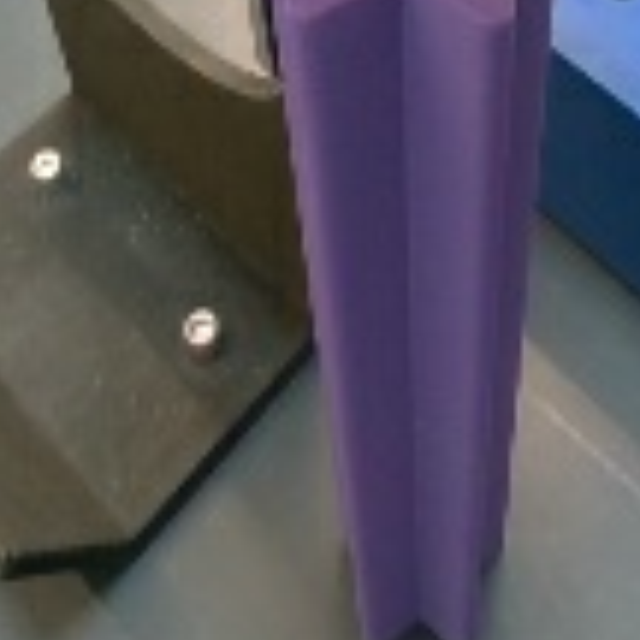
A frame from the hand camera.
When the surface at (x=382, y=364) and the surface at (x=20, y=91) are compared by distance to the camera, the closer is the surface at (x=382, y=364).
When the surface at (x=423, y=305) and the surface at (x=145, y=583) are compared by distance to the camera, the closer is the surface at (x=423, y=305).
When the surface at (x=364, y=240) and the surface at (x=589, y=287) are compared by distance to the camera, the closer is the surface at (x=364, y=240).
The real-world distance between the surface at (x=364, y=240) and the surface at (x=115, y=631) is approximately 5.2 in.
